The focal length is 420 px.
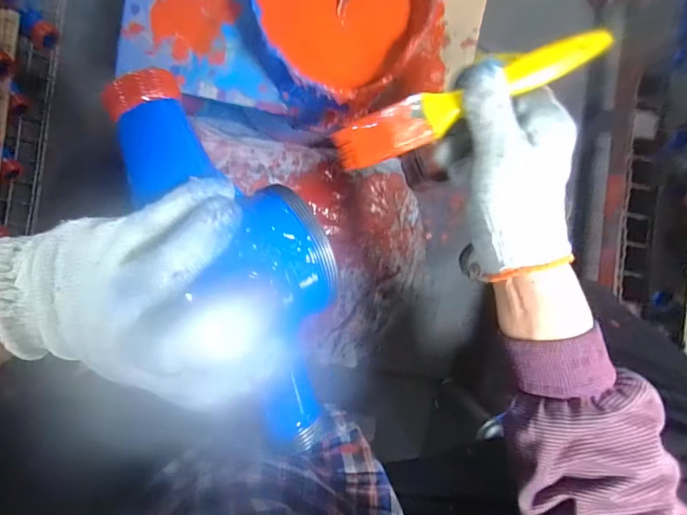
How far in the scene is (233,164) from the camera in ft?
2.122

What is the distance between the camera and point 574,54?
27.7 centimetres

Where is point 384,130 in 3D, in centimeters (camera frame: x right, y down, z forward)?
(2.7, -8.9, 29.6)

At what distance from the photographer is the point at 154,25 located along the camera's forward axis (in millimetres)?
419

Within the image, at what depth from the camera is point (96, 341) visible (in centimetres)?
18.3

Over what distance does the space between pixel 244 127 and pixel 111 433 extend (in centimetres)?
48.0

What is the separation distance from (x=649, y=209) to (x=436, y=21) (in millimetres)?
488

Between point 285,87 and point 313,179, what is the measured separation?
0.778ft

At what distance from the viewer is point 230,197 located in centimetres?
20.2

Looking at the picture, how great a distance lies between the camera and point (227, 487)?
320 millimetres

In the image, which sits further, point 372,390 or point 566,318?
point 372,390

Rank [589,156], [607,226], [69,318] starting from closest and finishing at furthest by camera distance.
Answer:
[69,318]
[607,226]
[589,156]

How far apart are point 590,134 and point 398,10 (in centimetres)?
53.3

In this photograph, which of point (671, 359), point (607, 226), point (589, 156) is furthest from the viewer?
point (589, 156)

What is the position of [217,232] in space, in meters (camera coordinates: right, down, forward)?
(-0.057, -0.011, 0.182)

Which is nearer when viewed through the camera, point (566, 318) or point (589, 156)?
point (566, 318)

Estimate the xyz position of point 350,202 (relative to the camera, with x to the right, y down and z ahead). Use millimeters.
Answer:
(8, -90, 689)

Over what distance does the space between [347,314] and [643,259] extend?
47.0cm

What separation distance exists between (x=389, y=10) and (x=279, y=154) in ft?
0.974

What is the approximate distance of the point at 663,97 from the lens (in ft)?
2.295

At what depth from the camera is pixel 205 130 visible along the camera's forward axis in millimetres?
639

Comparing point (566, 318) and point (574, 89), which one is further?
point (574, 89)

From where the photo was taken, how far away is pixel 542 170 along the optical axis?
272mm
